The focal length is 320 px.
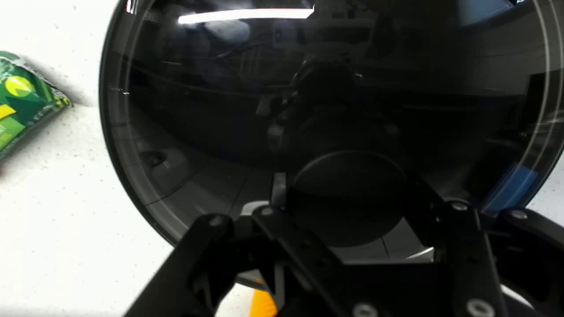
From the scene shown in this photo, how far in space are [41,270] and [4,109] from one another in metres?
0.205

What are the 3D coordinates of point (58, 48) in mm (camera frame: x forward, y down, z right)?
(231, -77, -163)

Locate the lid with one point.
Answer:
[326,119]

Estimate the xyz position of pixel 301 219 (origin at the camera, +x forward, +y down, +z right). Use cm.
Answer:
(15.4, 3.1, 0.8)

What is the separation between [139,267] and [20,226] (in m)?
0.119

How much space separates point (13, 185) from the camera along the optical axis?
29.1cm

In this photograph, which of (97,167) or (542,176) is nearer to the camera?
(542,176)

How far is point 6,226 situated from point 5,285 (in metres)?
0.095

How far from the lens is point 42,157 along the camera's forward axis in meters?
0.276

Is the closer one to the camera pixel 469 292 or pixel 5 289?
pixel 469 292

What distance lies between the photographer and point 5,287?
360mm

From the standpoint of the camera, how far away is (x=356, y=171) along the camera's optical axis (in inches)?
5.80

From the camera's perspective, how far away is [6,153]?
25.4 centimetres

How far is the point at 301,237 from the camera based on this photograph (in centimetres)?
9.9

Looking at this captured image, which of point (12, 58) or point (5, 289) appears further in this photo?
point (5, 289)

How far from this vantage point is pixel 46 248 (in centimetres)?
33.1

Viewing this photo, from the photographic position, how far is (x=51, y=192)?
0.969 ft

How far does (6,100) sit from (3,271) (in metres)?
0.231
